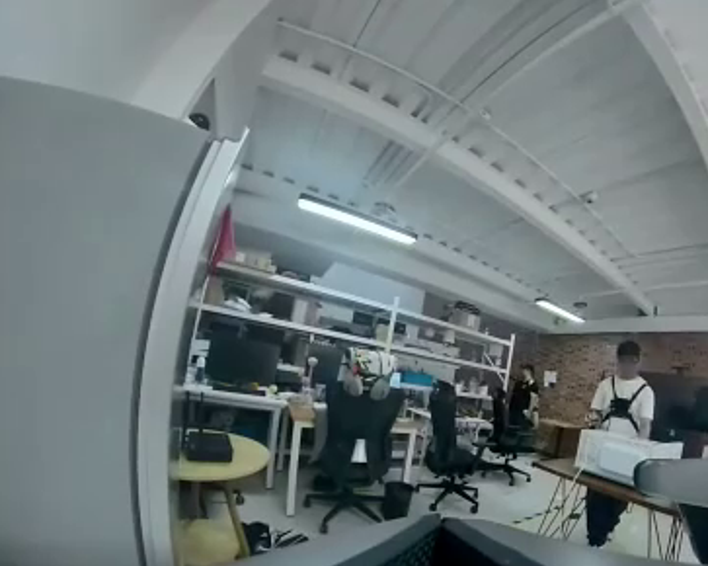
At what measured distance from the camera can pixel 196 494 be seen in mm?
1190

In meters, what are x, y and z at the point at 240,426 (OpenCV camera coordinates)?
(-1.292, 1.450, 3.001)

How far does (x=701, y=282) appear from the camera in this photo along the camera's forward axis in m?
2.056

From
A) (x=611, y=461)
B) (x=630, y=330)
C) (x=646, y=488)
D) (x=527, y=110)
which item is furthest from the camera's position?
(x=630, y=330)

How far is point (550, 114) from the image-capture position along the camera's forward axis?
1.618m

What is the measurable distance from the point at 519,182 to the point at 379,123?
4.190 feet

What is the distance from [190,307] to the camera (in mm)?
547

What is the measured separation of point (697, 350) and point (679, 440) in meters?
1.421

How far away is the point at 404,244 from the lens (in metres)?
3.987

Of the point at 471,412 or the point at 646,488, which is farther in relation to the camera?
the point at 471,412

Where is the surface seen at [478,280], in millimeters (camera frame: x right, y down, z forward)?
(1878, -106, 4313)

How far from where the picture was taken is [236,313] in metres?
2.941

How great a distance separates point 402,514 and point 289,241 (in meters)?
3.311

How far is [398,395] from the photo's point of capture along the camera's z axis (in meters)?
1.846

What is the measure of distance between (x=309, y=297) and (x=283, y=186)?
1.293m

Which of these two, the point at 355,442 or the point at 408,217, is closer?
the point at 355,442

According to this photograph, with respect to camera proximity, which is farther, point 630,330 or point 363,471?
point 630,330

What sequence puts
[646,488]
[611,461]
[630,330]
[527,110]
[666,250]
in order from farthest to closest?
[630,330], [666,250], [527,110], [611,461], [646,488]

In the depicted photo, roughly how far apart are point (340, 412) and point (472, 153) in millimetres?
2183

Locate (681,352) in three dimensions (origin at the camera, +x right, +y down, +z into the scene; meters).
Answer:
(4.616, 0.686, 2.488)

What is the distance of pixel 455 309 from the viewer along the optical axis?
3893 millimetres

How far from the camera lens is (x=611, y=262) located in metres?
2.736

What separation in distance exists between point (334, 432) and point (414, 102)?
2.317 m
